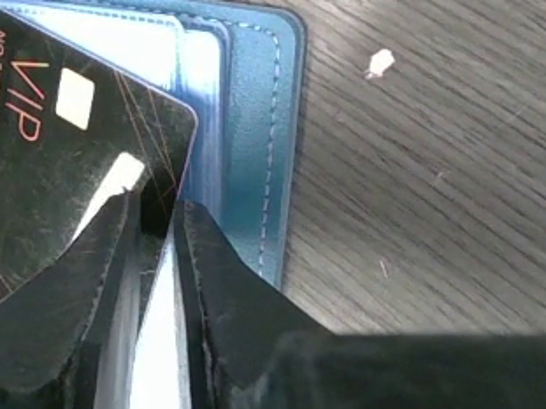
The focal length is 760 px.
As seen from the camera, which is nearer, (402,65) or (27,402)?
(27,402)

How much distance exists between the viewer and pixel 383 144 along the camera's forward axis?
13.4 centimetres

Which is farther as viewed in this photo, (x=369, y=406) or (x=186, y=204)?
(x=186, y=204)

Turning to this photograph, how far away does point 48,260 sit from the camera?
0.170m

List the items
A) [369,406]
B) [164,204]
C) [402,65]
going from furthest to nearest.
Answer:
[164,204] → [402,65] → [369,406]

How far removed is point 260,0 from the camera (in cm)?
13.4

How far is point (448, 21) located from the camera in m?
0.120

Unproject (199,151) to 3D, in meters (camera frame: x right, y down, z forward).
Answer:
(-0.014, -0.010, 0.145)

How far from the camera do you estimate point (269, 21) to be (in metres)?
0.133

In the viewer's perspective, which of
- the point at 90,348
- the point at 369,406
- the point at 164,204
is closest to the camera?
the point at 369,406

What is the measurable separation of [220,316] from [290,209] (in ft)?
0.202

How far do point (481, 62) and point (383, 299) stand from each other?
0.157ft

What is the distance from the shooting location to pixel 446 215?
133 mm

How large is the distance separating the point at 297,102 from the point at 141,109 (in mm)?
32

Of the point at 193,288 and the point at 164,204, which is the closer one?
the point at 193,288

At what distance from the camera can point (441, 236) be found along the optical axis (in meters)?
0.135

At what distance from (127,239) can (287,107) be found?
0.037 m

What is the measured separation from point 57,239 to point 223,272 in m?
0.077

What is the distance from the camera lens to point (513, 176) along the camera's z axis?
12.5 cm

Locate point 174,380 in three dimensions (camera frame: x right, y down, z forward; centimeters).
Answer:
(-2.3, 3.9, 17.3)

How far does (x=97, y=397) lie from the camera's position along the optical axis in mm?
82

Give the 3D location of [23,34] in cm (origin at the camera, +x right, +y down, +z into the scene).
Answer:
(-5.4, -3.7, 15.6)

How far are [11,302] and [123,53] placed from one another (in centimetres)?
7.1
